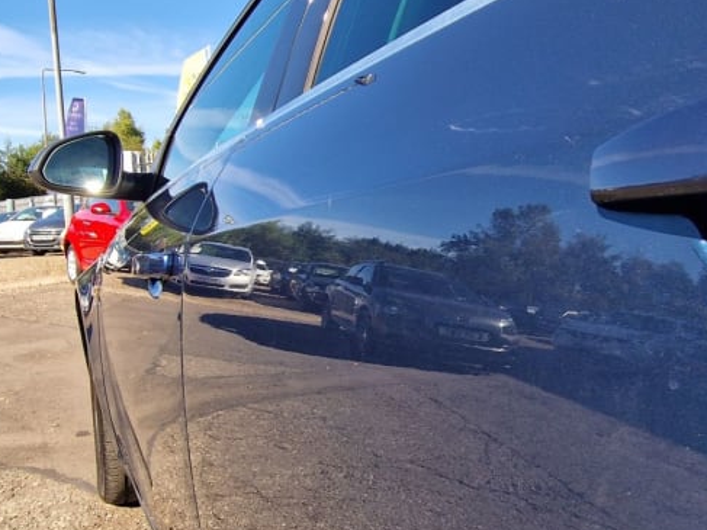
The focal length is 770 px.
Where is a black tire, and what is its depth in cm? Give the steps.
Position in the image: (109, 461)
Edges: (93, 391), (121, 504)
Apparent size = sqrt((121 - 93)**2 + (504 - 391)**2) = 116 px
Physical size ~ 26.7 cm
Distance from the camera = focal length * physical size / apparent size = 770 * 26.7 / 116 = 177.2 cm
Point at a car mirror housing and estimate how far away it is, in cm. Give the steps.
Position in the image: (89, 169)
Edges: (34, 159), (153, 179)
Apparent size = sqrt((153 - 34)**2 + (179 - 159)**2) = 121 px
Physical size ~ 25.9 cm
Distance from the camera = focal length * physical size / apparent size = 770 * 25.9 / 121 = 164.8 cm
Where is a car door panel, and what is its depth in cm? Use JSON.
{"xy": [157, 375], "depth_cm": 115.0}
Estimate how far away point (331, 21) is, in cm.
115.0
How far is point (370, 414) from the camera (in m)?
0.75
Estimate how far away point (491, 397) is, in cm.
66.1
